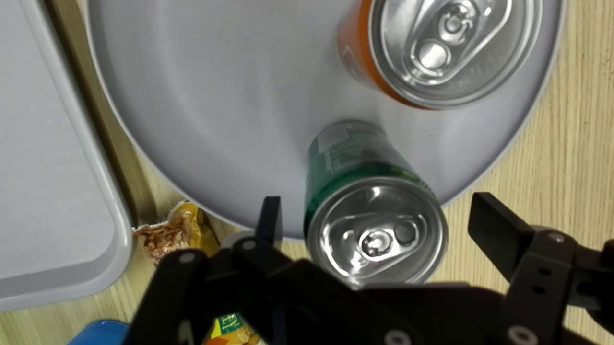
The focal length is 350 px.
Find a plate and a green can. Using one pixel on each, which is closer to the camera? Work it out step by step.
Plate: at (229, 84), depth ≈ 22.0 cm
Green can: at (376, 226), depth ≈ 13.3 cm
Depths: 13.3 < 22.0
Closer to the camera: green can
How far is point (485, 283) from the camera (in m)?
0.266
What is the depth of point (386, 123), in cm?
22.5
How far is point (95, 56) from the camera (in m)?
0.203
